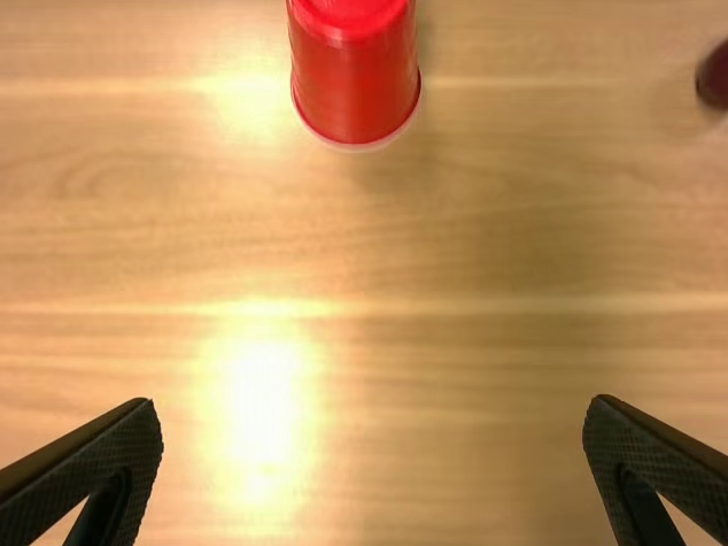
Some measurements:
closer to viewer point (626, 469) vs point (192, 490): point (626, 469)
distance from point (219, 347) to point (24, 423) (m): 0.15
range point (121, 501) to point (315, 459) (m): 0.26
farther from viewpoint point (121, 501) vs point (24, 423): point (24, 423)
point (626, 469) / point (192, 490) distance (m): 0.31
